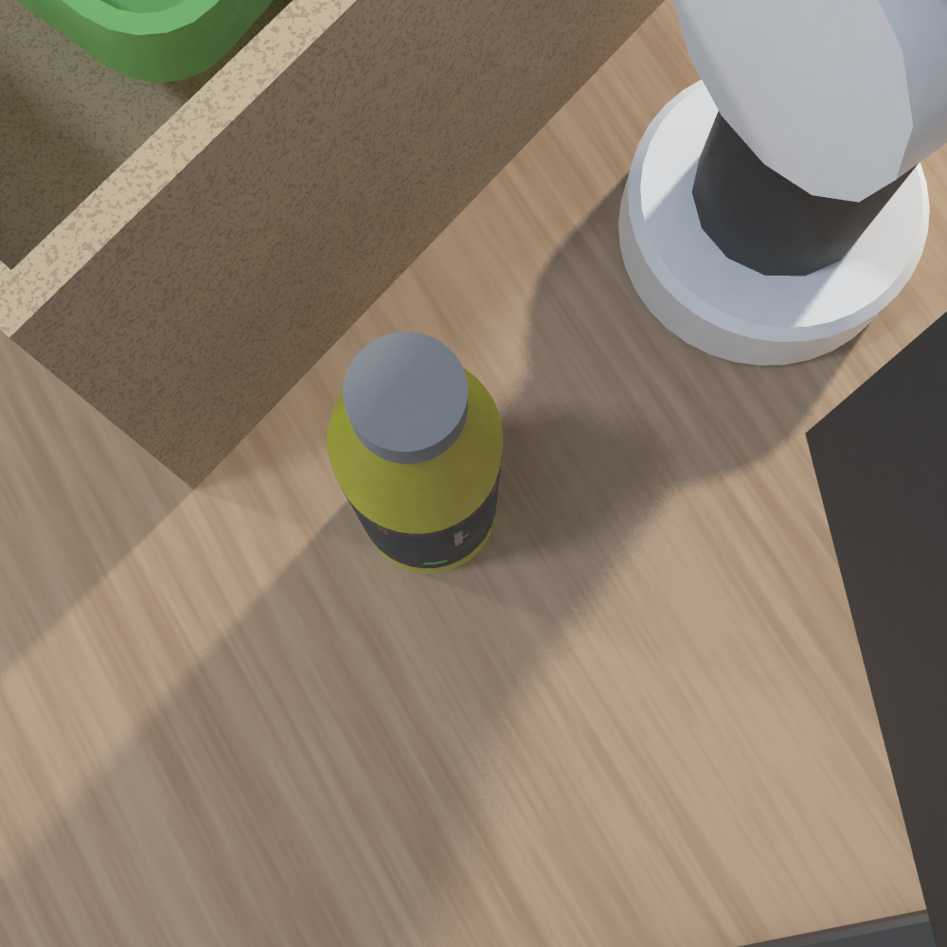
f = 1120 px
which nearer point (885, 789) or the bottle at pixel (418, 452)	The bottle at pixel (418, 452)
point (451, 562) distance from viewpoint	39 centimeters
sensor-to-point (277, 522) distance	41 centimeters
